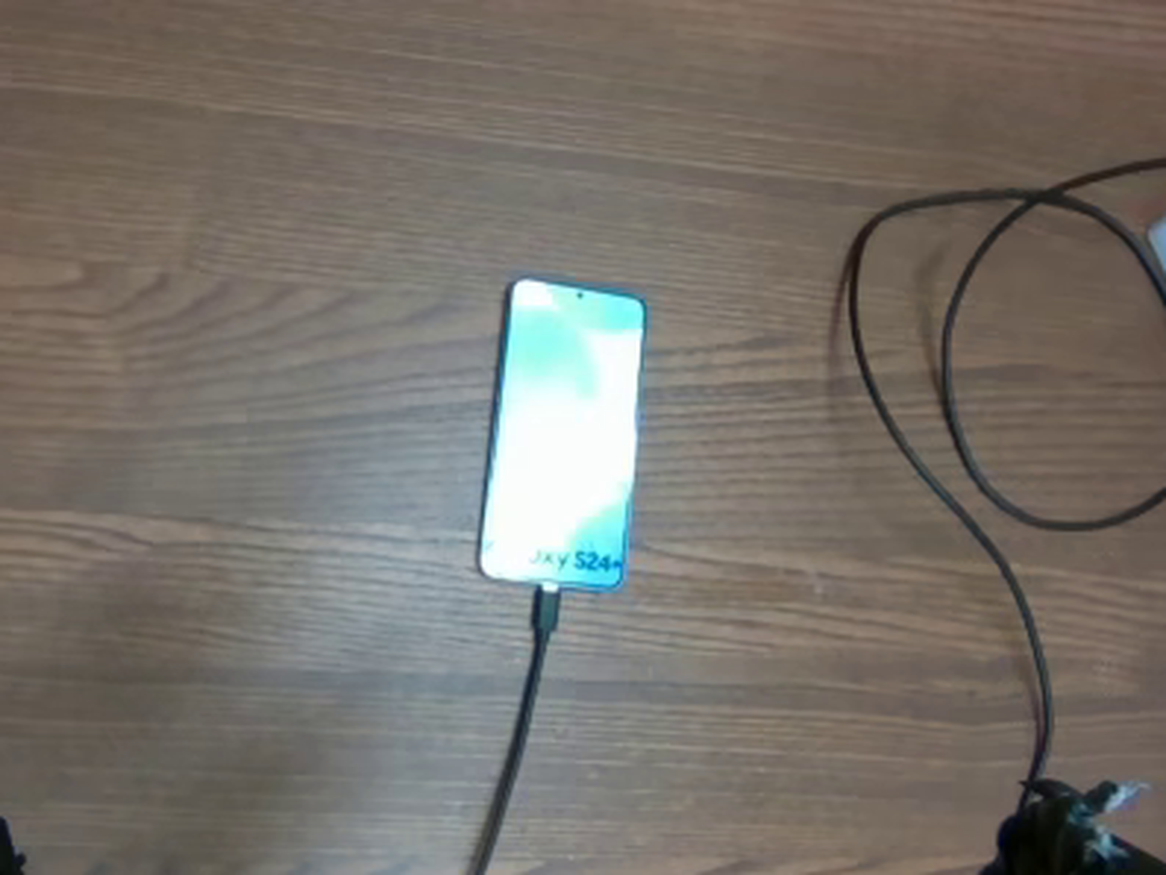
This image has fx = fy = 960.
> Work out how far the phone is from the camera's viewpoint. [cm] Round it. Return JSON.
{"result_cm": 49}
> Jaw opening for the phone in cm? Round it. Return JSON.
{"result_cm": 7}
